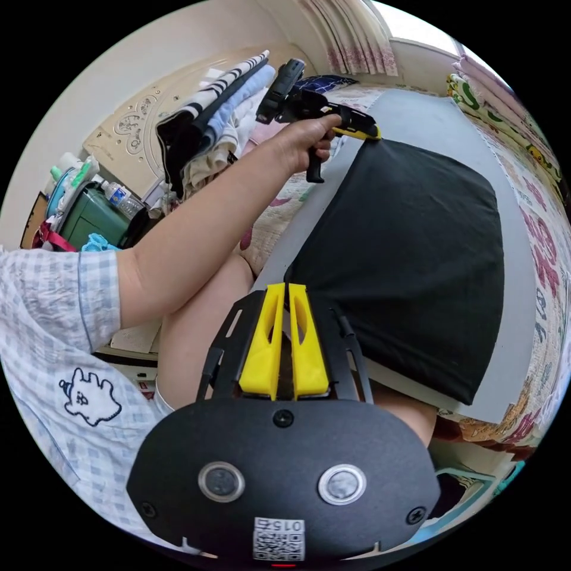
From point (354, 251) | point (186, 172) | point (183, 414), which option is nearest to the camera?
point (183, 414)

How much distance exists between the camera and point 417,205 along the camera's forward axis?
20.9 centimetres

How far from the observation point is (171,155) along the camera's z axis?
32.7cm

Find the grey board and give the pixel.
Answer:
(523, 309)

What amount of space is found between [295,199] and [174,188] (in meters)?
0.485

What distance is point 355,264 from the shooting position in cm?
21.8

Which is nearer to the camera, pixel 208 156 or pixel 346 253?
pixel 346 253

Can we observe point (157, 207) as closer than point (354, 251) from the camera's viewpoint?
No

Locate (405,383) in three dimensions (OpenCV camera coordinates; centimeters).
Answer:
(14.4, 10.8, 14.7)

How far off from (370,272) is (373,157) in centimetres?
29.9

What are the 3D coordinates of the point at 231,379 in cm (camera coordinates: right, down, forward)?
(-2.1, 3.6, 6.2)

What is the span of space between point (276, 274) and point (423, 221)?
257mm

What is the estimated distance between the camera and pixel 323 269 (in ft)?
0.774

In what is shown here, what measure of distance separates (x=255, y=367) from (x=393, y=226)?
0.264m

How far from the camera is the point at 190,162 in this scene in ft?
1.122

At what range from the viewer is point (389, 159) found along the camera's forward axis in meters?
0.261

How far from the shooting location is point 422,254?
18.0 cm

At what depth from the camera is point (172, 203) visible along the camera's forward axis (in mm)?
633
